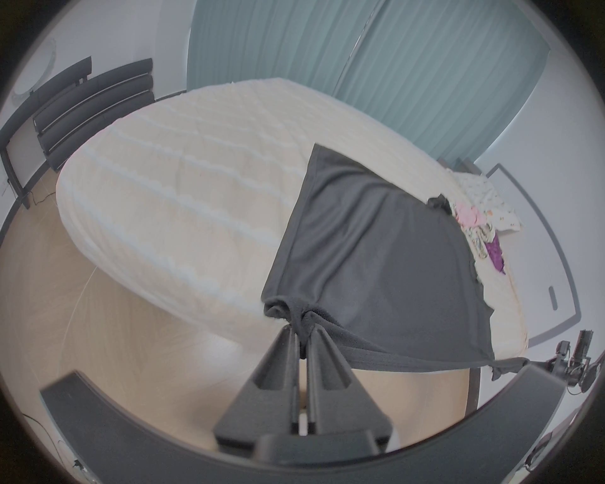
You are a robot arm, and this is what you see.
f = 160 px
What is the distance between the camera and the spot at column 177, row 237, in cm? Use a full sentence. Along the camera's viewing axis, the spot at column 177, row 237 is 15.6 cm out.
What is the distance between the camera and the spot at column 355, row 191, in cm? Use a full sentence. Along the camera's viewing axis, the spot at column 355, row 191 is 30.1 cm out.
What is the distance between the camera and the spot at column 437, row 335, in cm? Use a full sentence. Along the camera's viewing axis, the spot at column 437, row 335 is 19.5 cm out.
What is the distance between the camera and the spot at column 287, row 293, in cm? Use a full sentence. Along the camera's viewing axis, the spot at column 287, row 293 is 16.9 cm out.
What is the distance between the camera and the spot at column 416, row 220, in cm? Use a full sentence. Along the camera's viewing axis, the spot at column 416, row 220 is 34.1 cm out.
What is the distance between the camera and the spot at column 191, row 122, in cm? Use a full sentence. Along the camera's viewing axis, the spot at column 191, row 122 is 27.5 cm out.
